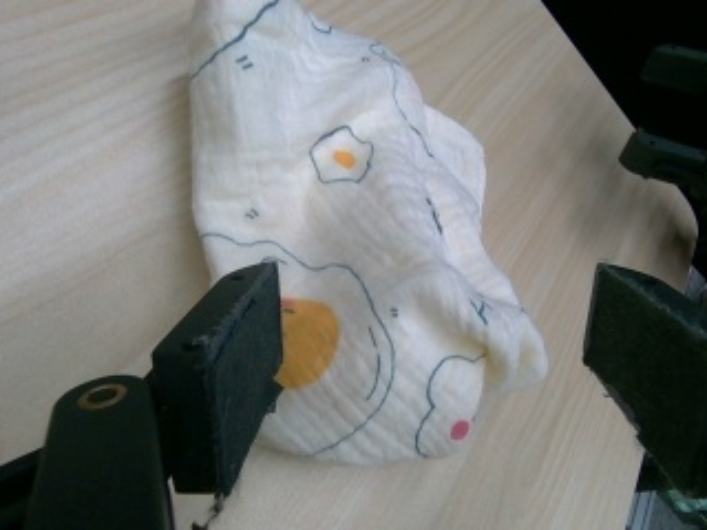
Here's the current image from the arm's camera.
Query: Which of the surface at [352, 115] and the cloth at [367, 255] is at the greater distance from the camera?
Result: the surface at [352, 115]
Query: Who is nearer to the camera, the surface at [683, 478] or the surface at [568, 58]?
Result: the surface at [683, 478]
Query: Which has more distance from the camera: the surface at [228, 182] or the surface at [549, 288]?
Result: the surface at [549, 288]
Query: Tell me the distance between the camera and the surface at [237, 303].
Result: 8.3 cm
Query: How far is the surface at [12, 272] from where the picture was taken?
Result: 14.7 cm
